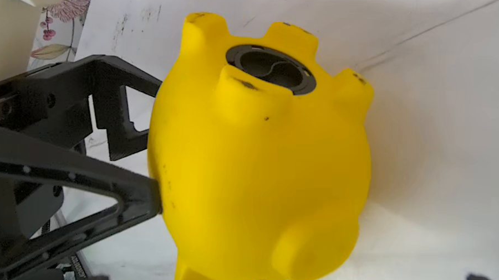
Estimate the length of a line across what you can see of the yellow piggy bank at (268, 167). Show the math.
Physical size ≈ 9.0 cm
Edge pixels: (149, 164), (370, 170)
Size in pixels = sqrt((370 - 149)^2 + (170 - 164)^2) = 221 px
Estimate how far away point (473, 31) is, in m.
0.17
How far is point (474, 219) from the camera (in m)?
0.16
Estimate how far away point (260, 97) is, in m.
0.13
